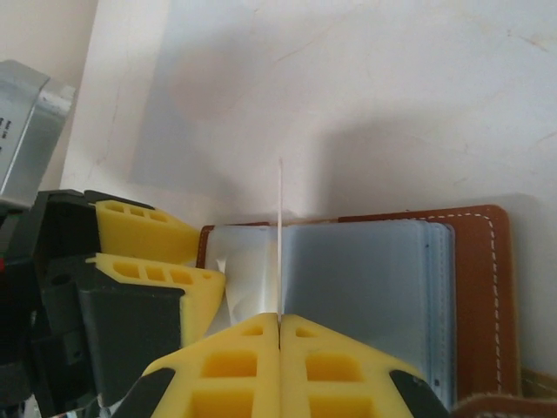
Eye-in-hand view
### Find the depth of the spot at pixel <93, 100>. A rough figure will do. Reply in plain English.
Looks like 45 centimeters.

### Which of the spot at pixel <371, 160> and the spot at pixel <186, 193> is the camera farther from? Reply in plain English.
The spot at pixel <186, 193> lies farther out.

### Guess how far the spot at pixel <326, 33> is from the lens. A rough figure will do. Reply in plain English.
It's about 16 centimeters away.

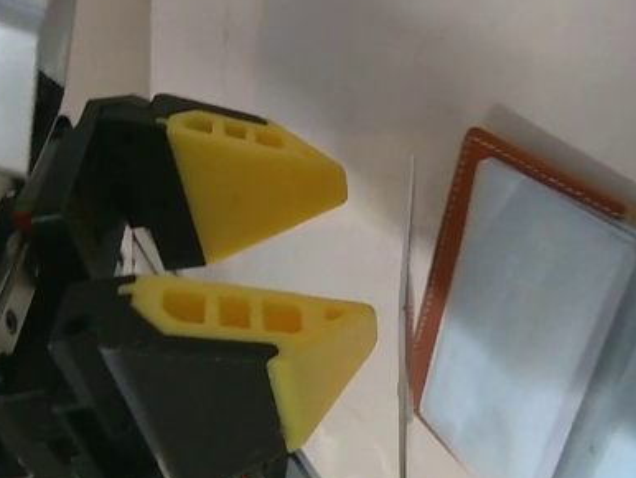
### Find the depth of the spot at pixel <587, 322>. A rough figure will do. Reply in plain English.
Looks like 16 centimeters.

### Which of the spot at pixel <338, 86> and the spot at pixel <582, 269> is the camera farther from? Reply in plain English.
The spot at pixel <338, 86> lies farther out.

### Guess how far the spot at pixel <565, 406> is from the lens. A rough figure will do. Reply in plain English.
It's about 16 centimeters away.

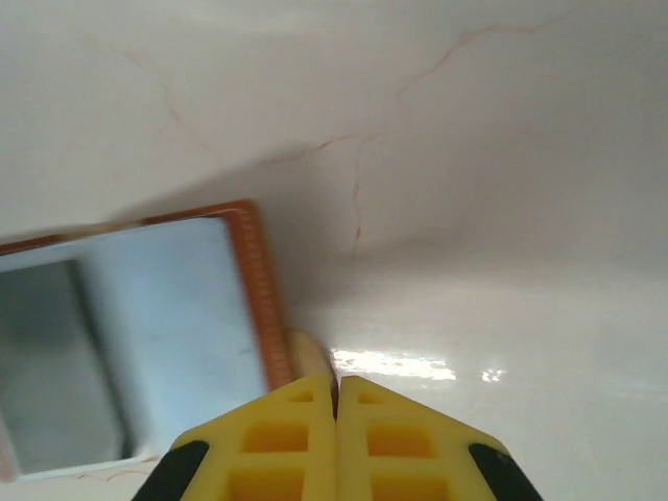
### Find the depth of the spot at pixel <117, 231>. A rough figure will do. Reply in plain English.
Looks like 16 centimeters.

### Which of the spot at pixel <576, 356> and the spot at pixel <262, 418> is the camera farther from? Reply in plain English.
The spot at pixel <576, 356> lies farther out.

### Guess how far the spot at pixel <596, 40> is from the lens. A rough figure will do. Reply in plain English.
It's about 13 centimeters away.

